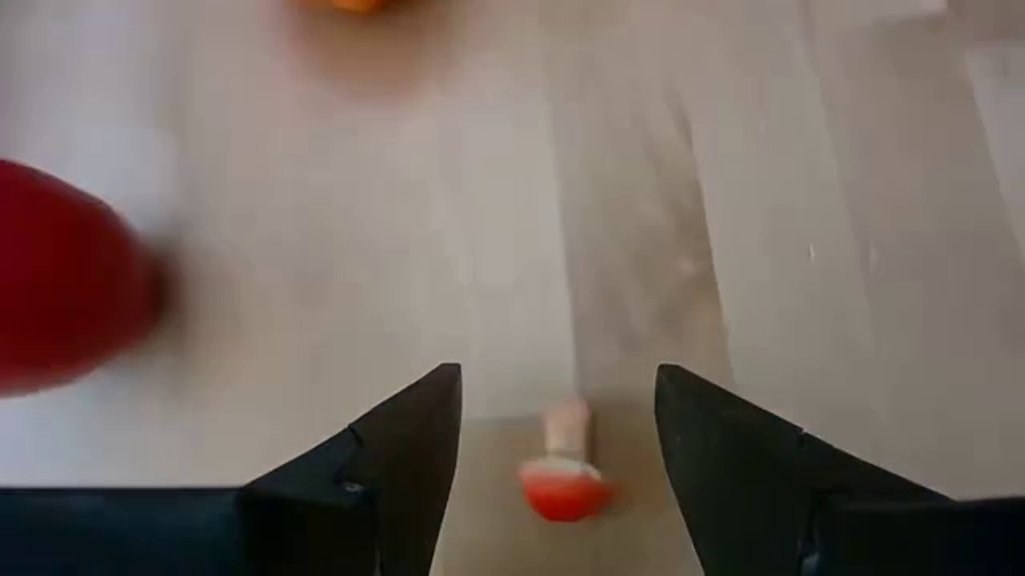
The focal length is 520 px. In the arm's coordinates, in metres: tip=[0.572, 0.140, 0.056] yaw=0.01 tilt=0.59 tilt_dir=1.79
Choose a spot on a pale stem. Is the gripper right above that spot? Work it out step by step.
Pale stem: pixel (567, 432)
Where the gripper would land: (574, 394)
Error right in the picture: about -0.002 m
Error up in the picture: about -0.012 m
Picture right, in the arm's axes = (cos(yaw), sin(yaw)) = (cos(0.01), sin(0.01)) = (1.000, 0.010)
Picture up, in the arm's axes = (-sin(yaw), cos(yaw)) = (-0.010, 1.000)
Move = error right * picture right + error up * picture up = -0.002 * (1.000, 0.010) + (-0.012) * (-0.010, 1.000) = (-0.002, -0.012) m
New position = tip + move = (0.572, 0.140) + (-0.002, -0.012) = (0.570, 0.128) m
Length of the move = sqrt((-0.002)^2 + (-0.012)^2) = 0.012 m
Lined up (within 0.02 m)? 0.012 < 0.02, so yes
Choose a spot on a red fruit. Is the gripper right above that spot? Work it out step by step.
Red fruit: pixel (47, 274)
Where the gripper would land: (574, 394)
Error right in the picture: about -0.141 m
Error up in the picture: about 0.031 m
Picture right, in the arm's axes = (cos(yaw), sin(yaw)) = (cos(0.01), sin(0.01)) = (1.000, 0.010)
Picture up, in the arm's axes = (-sin(yaw), cos(yaw)) = (-0.010, 1.000)
Move = error right * picture right + error up * picture up = -0.141 * (1.000, 0.010) + 0.031 * (-0.010, 1.000) = (-0.141, 0.030) m
New position = tip + move = (0.572, 0.140) + (-0.141, 0.030) = (0.431, 0.170) m
Length of the move = sqrt((-0.141)^2 + 0.030^2) = 0.144 m
Lined up (within 0.02 m)? 0.144 >= 0.02, so no
